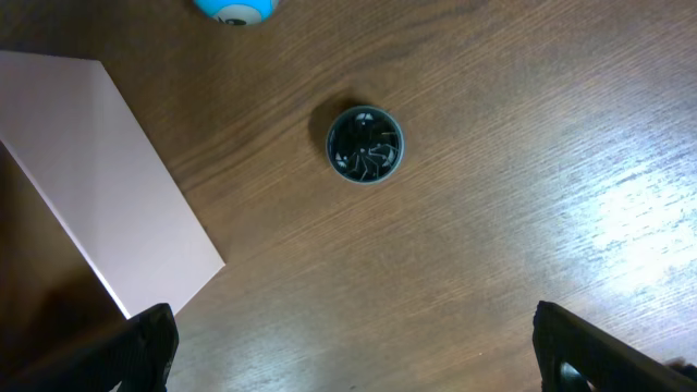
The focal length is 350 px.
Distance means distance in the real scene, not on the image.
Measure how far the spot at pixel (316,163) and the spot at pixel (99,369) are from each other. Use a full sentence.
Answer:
The spot at pixel (316,163) and the spot at pixel (99,369) are 210 mm apart.
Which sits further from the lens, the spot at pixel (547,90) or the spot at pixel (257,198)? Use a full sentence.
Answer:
When the spot at pixel (257,198) and the spot at pixel (547,90) are compared by camera distance, the farther is the spot at pixel (257,198).
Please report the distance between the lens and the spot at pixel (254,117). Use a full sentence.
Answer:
The camera's distance to the spot at pixel (254,117) comes out to 264 mm.
